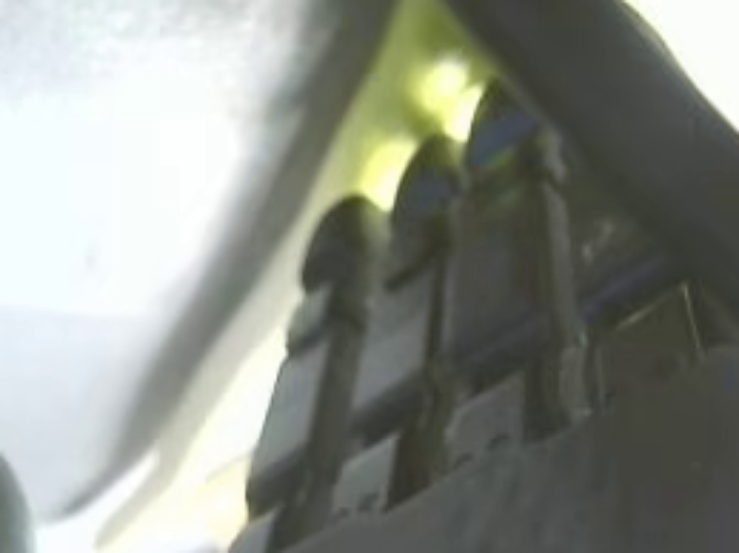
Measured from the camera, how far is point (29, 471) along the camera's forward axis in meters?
0.339

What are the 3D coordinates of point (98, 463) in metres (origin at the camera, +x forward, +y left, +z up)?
(0.366, 0.110, -0.076)

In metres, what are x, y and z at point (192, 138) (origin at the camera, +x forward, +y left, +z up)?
(0.192, 0.037, 0.029)

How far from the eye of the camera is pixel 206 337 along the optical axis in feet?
0.962

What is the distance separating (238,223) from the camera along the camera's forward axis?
23.4cm

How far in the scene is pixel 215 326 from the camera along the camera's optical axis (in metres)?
0.288

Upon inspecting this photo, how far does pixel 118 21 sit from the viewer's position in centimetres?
15.4

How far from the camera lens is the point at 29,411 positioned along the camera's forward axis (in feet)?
0.938

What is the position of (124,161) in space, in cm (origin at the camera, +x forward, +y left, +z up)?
(18.8, 5.0, 2.4)

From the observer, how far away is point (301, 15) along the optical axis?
6.78 inches

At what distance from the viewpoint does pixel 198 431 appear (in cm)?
32.1

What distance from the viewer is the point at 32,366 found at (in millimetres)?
256
